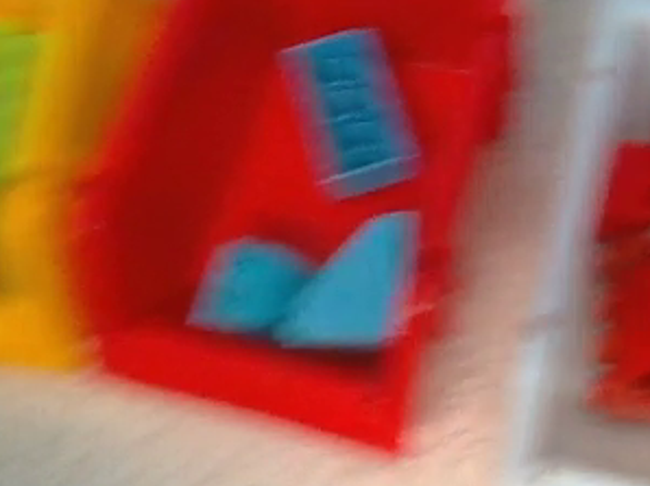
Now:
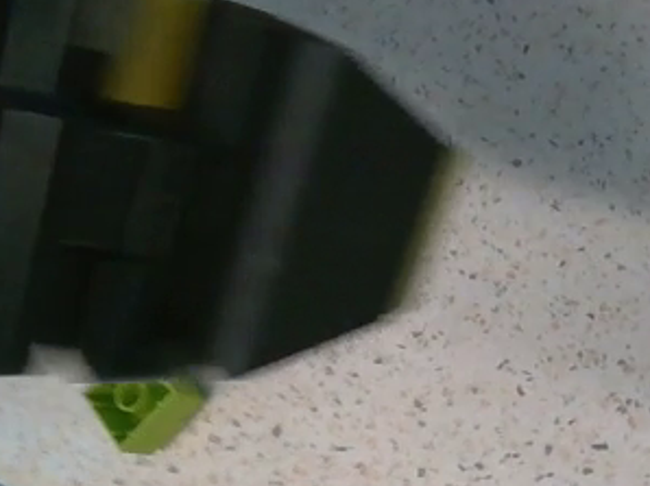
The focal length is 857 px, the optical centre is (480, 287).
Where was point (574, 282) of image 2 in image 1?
out of view
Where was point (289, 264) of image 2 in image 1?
moved
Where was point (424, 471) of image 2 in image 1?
out of view
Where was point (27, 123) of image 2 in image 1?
moved
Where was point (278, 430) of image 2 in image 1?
out of view
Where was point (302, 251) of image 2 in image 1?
moved
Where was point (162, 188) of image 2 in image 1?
out of view
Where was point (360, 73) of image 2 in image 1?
moved
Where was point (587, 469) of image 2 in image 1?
out of view
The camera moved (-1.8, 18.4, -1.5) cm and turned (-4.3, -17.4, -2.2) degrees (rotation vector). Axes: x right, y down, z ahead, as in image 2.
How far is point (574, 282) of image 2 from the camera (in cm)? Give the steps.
In image 1: out of view, so can't triangulate
Depth by eye ≈ 30.6 cm
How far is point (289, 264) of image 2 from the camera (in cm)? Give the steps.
In image 1: it moved, so can't triangulate
Depth by eye ≈ 14.2 cm
